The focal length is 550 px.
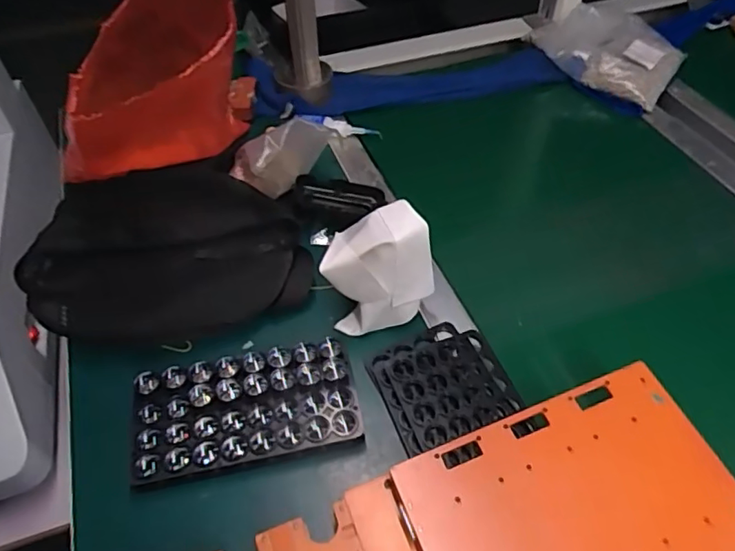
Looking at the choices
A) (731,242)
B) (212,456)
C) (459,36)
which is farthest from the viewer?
(459,36)

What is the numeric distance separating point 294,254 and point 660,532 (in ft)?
1.333

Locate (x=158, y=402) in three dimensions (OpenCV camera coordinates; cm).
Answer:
(-18.5, 11.2, 49.0)

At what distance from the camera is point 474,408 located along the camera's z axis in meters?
0.489

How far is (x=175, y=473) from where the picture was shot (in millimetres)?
455

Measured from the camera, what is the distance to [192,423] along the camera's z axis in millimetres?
481

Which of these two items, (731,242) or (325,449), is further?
(731,242)

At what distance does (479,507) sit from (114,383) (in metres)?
0.341

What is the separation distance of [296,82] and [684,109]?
0.561m

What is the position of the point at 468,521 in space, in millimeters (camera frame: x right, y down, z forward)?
(72, 175, 391)

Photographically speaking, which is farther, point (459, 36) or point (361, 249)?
point (459, 36)

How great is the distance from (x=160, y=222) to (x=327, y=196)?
190 mm

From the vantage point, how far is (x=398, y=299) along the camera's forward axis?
20.59 inches

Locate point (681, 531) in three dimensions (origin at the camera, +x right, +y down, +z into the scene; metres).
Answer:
(0.221, 0.180, 0.382)

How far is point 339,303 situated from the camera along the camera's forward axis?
1.907 feet

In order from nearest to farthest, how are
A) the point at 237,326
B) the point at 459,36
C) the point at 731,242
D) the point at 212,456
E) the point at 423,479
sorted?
the point at 423,479 → the point at 212,456 → the point at 237,326 → the point at 731,242 → the point at 459,36

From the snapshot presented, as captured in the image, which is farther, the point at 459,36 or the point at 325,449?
the point at 459,36

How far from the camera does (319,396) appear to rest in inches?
19.24

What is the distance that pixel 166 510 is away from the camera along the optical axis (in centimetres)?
45.1

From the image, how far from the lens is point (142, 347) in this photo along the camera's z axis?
1.752ft

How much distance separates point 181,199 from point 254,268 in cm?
13.1

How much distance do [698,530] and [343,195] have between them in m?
0.473

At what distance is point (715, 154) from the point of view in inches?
29.23
